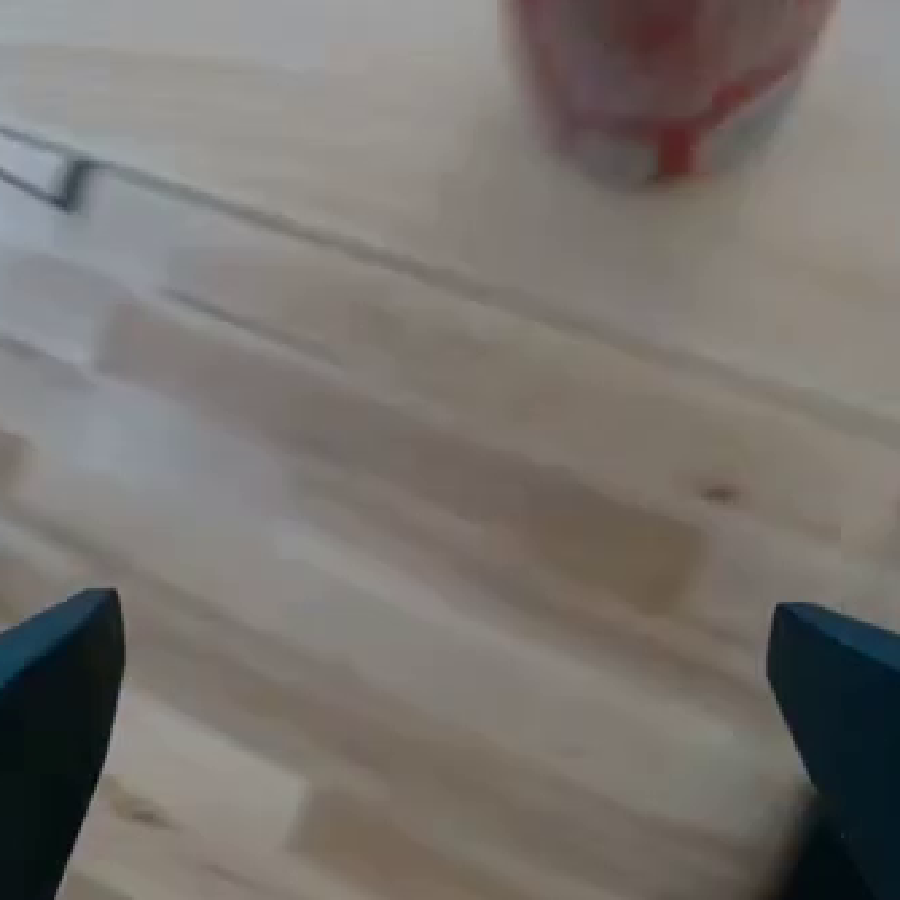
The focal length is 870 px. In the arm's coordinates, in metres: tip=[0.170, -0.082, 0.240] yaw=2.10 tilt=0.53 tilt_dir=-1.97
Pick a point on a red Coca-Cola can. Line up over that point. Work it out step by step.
Red Coca-Cola can: at (664, 76)
Where the gripper would land: (623, 565)
Offset right in the image ≈ 0.023 m
Offset up in the image ≈ 0.092 m
Image right, in the arm's axes = (cos(yaw), sin(yaw)) = (cos(2.10), sin(2.10)) = (-0.505, 0.863)
Image up, in the arm's axes = (-sin(yaw), cos(yaw)) = (-0.863, -0.505)
Move = offset right · image right + offset up · image up = 0.023 · (-0.505, 0.863) + 0.092 · (-0.863, -0.505) = (-0.091, -0.027) m
Goal = tip + move = (0.170, -0.082) + (-0.091, -0.027) = (0.079, -0.109) m
Length of the move = √((-0.091)² + (-0.027)²) = 0.095 m
Lined up to begin with (within 0.02 m)? 0.095 ≥ 0.02, so no
